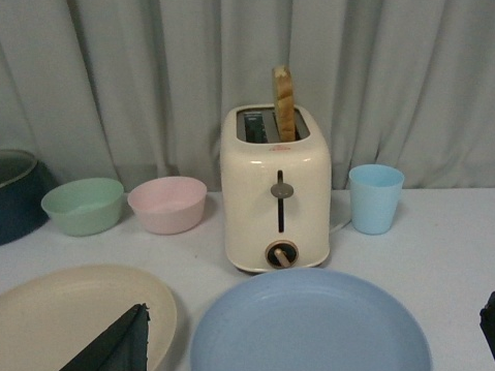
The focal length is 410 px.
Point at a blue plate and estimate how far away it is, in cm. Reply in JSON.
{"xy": [310, 362], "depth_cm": 40.4}
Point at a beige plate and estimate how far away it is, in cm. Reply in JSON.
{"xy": [16, 341], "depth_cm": 43.0}
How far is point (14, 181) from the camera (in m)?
0.584
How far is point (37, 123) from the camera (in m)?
0.643
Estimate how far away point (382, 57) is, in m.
0.591
